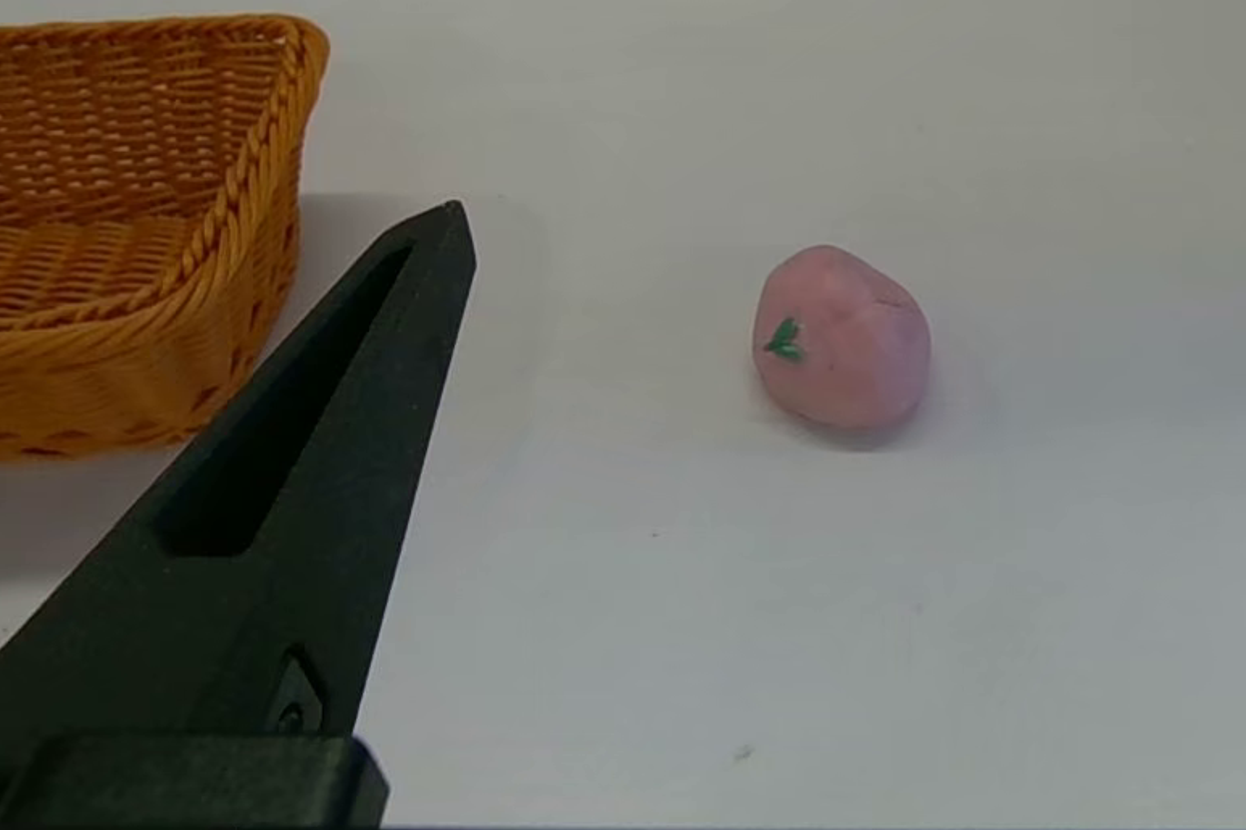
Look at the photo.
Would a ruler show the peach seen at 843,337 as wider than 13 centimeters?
Nope.
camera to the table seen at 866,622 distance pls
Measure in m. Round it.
0.28 meters.
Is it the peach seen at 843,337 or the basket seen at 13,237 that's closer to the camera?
The peach.
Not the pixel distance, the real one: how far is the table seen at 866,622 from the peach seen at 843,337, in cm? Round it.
8 centimeters.
